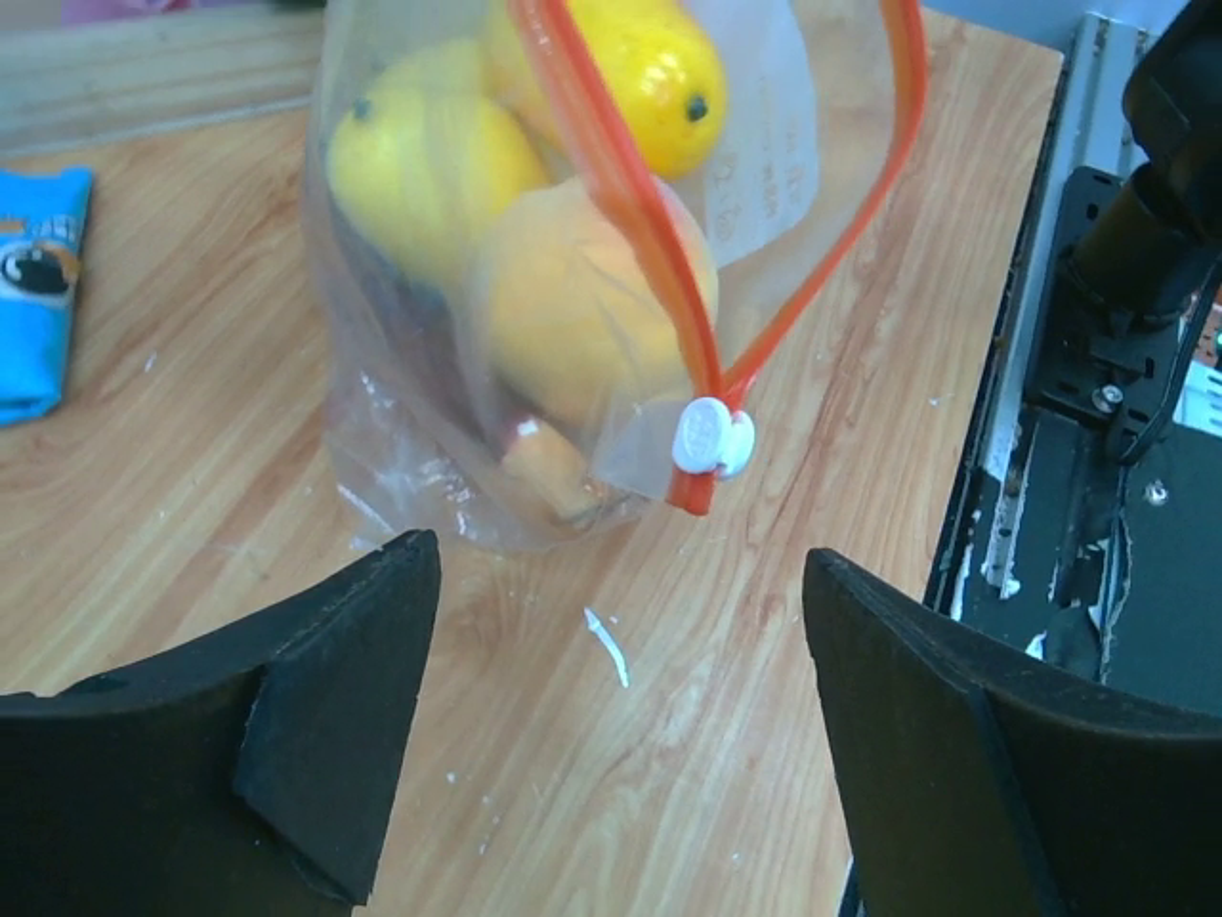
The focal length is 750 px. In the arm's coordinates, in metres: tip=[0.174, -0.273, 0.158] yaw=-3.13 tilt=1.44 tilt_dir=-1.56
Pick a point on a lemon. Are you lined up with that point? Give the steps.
Lemon: pixel (659, 65)
Where the gripper would land if it went straight down: (592, 729)
Offset right in the image ≈ 0.006 m
Offset up in the image ≈ 0.146 m
Image right, in the arm's axes = (cos(yaw), sin(yaw)) = (cos(-3.13), sin(-3.13)) = (-1.000, -0.012)
Image up, in the arm's axes = (-sin(yaw), cos(yaw)) = (0.012, -1.000)
Move = offset right * image right + offset up * image up = 0.006 * (-1.000, -0.012) + 0.146 * (0.012, -1.000) = (-0.004, -0.146) m
Goal = tip + move = (0.174, -0.273) + (-0.004, -0.146) = (0.170, -0.419) m
Distance to move = sqrt((-0.004)^2 + (-0.146)^2) = 0.146 m
Lined up (within 0.02 m)? 0.146 >= 0.02, so no
